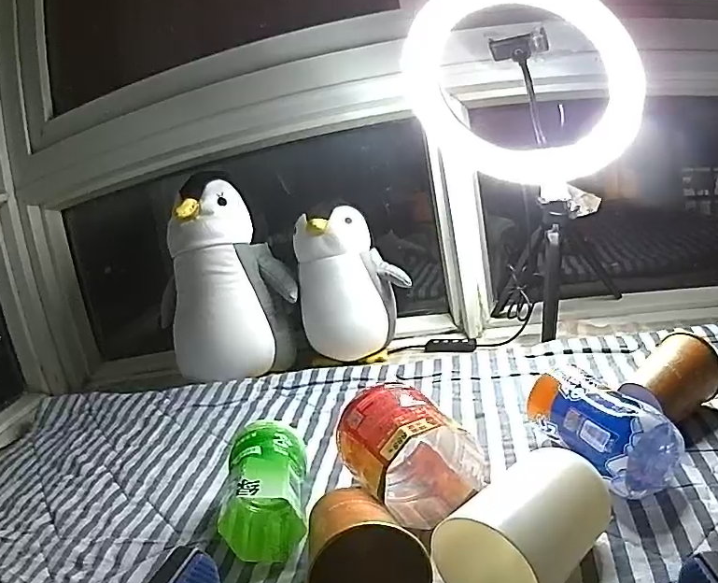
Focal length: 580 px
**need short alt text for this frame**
Penguin plushies and ring light behind scattered bottles and cups

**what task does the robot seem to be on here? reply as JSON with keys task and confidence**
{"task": "picking up or sorting bottles and cups", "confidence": "low"}

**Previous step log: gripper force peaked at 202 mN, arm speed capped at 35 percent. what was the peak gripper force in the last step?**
The gripper force peaked at 202 mN.

**From the viewpoint of this shot, is the brown cup at [364, 560] under 70 cm away?**
Yep.

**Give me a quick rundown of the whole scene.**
Several plastic bottles and cup-like containers are lying on a striped cloth. Two penguin plush toys stand behind them by a window, next to a lit ring light on a tripod. It looks dark outside.

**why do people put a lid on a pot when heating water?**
A lid keeps heat and steam in, so the water boils sooner.

